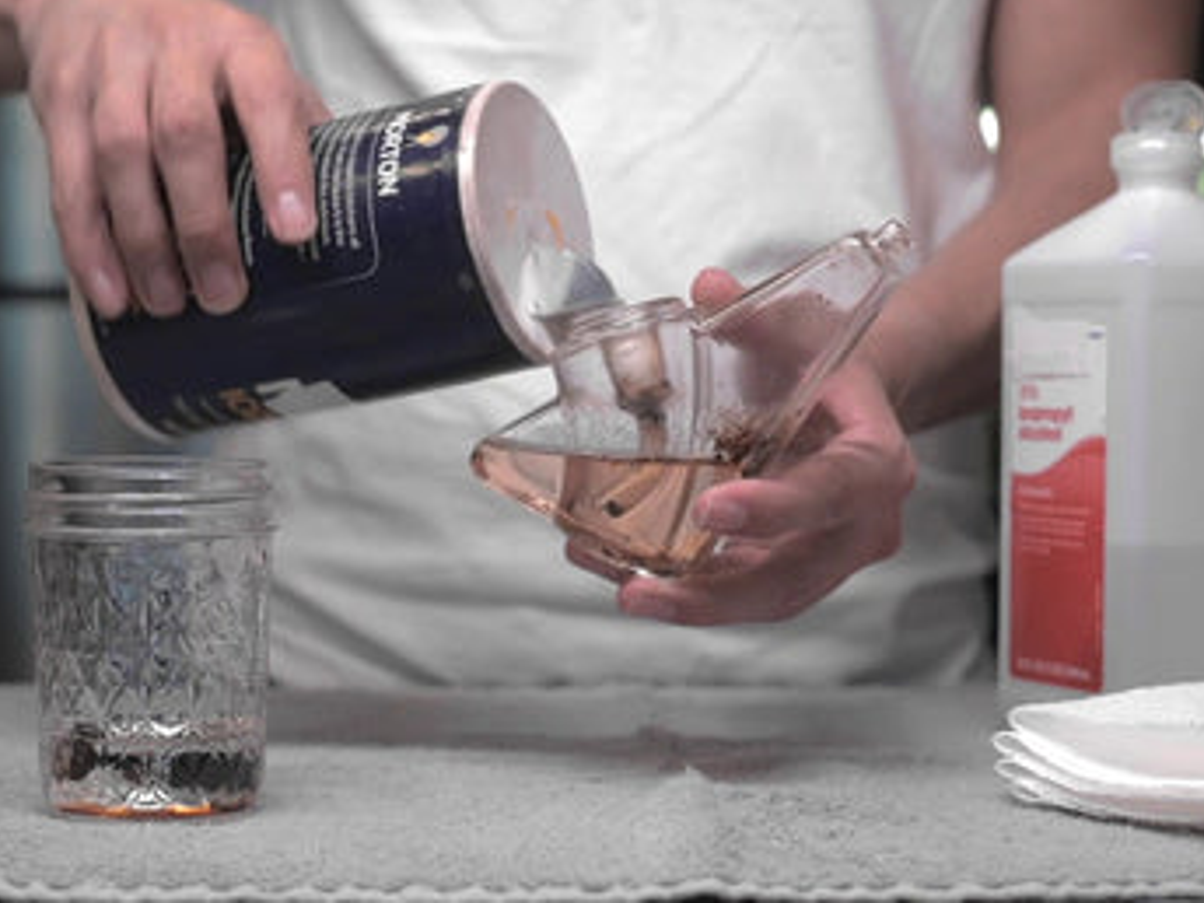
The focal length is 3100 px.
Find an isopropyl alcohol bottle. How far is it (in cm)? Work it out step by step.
Location: (1153, 432)
Edges: (1146, 684), (1174, 82)
Span in pixels = √((1174 − 1146)² + (684 − 82)²) = 603 px
Physical span ≈ 19.2 cm
Distance from the camera = focal length × physical span / span in pixels = 3100 × 19.2 / 603 = 98.7 cm
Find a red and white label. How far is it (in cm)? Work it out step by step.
Location: (1055, 498)
Edges: (1055, 320), (1058, 684)
Span in pixels = √((1058 − 1055)² + (684 − 320)²) = 364 px
Physical span ≈ 11.7 cm
Distance from the camera = focal length × physical span / span in pixels = 3100 × 11.7 / 364 = 99.6 cm
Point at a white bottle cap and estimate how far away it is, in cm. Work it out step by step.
Location: (1163, 134)
Edges: (1139, 180), (1188, 82)
Span in pixels = √((1188 − 1139)² + (180 − 82)²) = 110 px
Physical span ≈ 3.5 cm
Distance from the camera = focal length × physical span / span in pixels = 3100 × 3.5 / 110 = 98.6 cm
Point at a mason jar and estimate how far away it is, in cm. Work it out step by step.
Location: (152, 631)
Edges: (148, 456), (152, 813)
Span in pixels = √((152 − 148)² + (813 − 456)²) = 357 px
Physical span ≈ 10.3 cm
Distance from the camera = focal length × physical span / span in pixels = 3100 × 10.3 / 357 = 89.4 cm
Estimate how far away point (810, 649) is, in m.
1.187
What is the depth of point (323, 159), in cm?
92.6
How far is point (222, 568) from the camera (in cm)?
90.7
